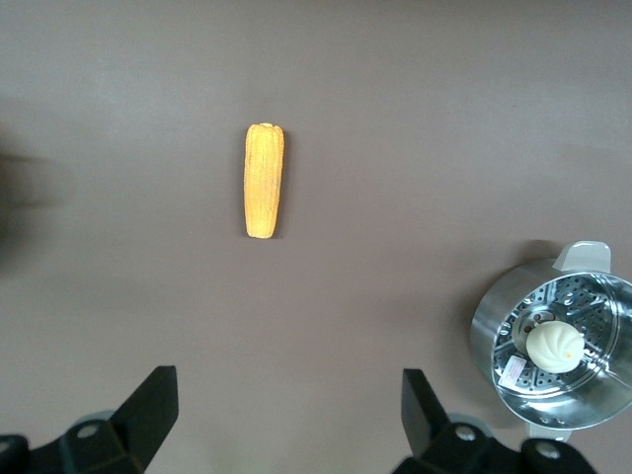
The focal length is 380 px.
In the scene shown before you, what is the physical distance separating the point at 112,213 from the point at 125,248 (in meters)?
0.054

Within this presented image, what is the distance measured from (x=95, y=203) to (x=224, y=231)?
19.1 cm

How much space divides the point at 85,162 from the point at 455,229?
0.547 meters

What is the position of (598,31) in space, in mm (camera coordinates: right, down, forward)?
(381, -282, 516)

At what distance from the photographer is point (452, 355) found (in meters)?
0.612

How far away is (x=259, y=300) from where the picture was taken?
23.14 inches

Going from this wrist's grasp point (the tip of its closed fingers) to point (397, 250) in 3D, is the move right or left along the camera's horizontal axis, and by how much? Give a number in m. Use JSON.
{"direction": "right", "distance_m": 0.129}

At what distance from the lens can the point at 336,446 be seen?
2.114 feet

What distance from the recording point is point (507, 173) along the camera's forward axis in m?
0.554

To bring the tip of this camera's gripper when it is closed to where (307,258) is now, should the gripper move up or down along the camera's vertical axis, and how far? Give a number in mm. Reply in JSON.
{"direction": "up", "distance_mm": 30}

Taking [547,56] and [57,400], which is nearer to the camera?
[547,56]

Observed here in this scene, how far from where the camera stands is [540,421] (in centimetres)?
56.3

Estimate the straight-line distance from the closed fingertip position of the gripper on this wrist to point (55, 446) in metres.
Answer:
0.086

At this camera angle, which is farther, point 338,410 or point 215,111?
point 338,410

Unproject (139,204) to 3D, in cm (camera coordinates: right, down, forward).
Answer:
(-26.1, -4.9, 55.5)

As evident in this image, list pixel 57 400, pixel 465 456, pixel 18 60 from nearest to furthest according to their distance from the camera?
pixel 465 456, pixel 18 60, pixel 57 400

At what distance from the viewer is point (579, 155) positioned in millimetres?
550

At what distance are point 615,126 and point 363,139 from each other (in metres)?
0.362

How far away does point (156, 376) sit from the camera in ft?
0.451

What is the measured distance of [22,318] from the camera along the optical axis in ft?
1.926

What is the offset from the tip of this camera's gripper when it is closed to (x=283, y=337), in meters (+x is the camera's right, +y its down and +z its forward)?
(-0.044, 0.096, 0.437)

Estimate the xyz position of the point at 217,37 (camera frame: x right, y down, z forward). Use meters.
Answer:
(-0.135, -0.271, 0.510)

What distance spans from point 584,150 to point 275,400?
1.991 feet

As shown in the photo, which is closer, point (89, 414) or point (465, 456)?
point (465, 456)

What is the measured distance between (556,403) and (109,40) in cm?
85.1

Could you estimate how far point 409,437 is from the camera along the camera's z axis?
13.5cm

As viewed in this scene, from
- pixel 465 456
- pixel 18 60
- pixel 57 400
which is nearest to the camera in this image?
pixel 465 456
